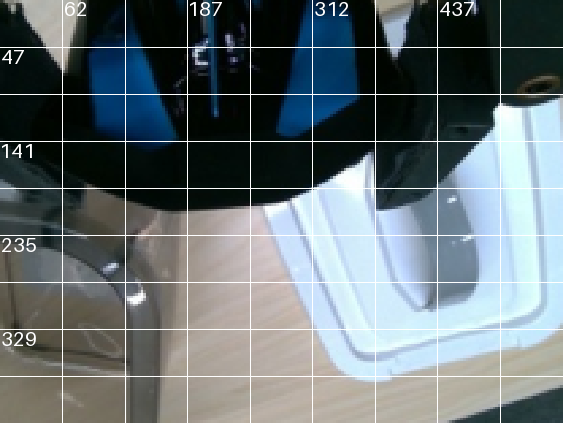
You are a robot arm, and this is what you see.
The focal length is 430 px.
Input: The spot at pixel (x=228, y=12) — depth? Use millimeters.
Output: about 81 millimeters
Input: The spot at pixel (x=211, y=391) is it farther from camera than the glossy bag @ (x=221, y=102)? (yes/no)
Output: yes
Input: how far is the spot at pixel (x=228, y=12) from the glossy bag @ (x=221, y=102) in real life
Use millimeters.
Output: about 17 millimeters
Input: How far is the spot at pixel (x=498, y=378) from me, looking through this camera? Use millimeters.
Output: about 337 millimeters
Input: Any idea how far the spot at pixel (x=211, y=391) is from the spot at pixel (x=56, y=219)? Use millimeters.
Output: about 263 millimeters
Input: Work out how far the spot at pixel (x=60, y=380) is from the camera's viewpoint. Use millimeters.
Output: about 341 millimeters
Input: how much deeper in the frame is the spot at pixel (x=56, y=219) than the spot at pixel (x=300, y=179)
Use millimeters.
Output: about 52 millimeters
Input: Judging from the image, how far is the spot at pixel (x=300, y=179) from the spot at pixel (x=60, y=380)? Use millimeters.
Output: about 353 millimeters
